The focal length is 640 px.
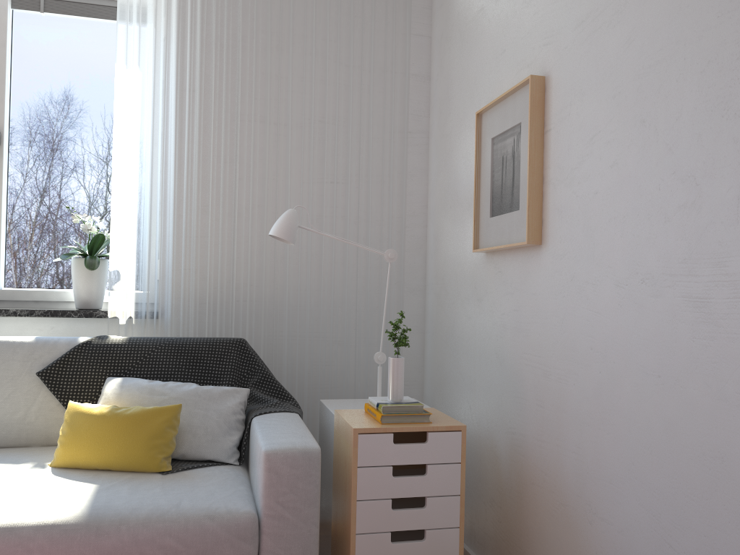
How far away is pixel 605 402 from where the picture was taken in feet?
5.38

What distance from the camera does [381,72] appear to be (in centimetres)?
292

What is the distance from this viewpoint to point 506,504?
217 centimetres

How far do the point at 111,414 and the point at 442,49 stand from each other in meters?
2.08

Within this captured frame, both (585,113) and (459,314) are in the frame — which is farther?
(459,314)

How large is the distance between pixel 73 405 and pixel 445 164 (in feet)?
5.80

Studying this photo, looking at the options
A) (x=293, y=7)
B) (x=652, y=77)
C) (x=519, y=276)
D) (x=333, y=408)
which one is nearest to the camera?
(x=652, y=77)

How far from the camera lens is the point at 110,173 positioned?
2.97 meters

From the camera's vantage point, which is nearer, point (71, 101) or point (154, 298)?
point (154, 298)

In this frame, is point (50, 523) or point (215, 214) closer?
point (50, 523)

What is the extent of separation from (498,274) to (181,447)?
1.23 metres

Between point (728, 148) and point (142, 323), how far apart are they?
2232mm

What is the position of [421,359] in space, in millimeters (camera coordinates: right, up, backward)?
(246, -338, -3056)

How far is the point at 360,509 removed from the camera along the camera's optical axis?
1850 millimetres

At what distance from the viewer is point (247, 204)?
2.78 metres

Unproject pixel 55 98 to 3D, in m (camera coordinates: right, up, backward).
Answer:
(-1.43, 0.87, -2.92)

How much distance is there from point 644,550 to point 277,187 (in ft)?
6.53

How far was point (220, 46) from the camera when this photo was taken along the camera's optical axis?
2.75m

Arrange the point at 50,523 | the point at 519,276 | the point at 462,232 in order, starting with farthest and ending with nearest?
the point at 462,232 → the point at 519,276 → the point at 50,523

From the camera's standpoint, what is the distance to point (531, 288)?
204 centimetres

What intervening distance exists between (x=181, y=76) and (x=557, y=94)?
1.61 meters

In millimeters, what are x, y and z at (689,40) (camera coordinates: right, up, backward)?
(688, 535, -1379)

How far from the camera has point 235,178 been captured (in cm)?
278
